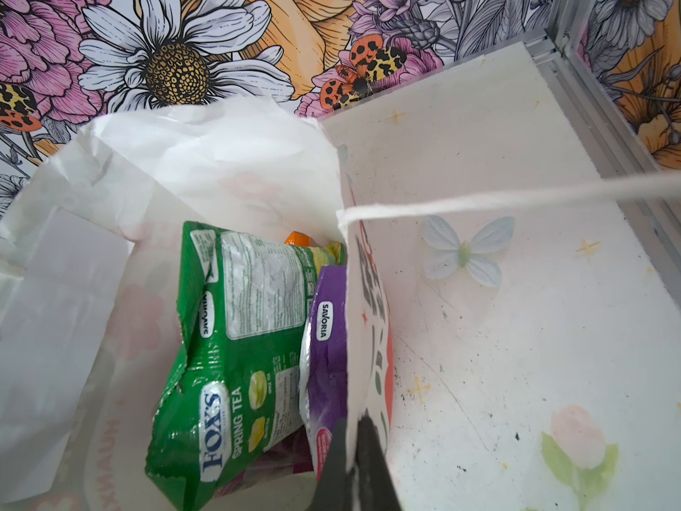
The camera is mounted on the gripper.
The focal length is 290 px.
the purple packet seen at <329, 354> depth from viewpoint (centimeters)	17
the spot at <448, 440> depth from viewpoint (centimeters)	27
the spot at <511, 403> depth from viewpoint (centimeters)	26
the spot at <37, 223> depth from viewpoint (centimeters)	18
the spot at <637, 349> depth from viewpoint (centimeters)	25
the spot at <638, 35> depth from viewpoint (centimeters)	34
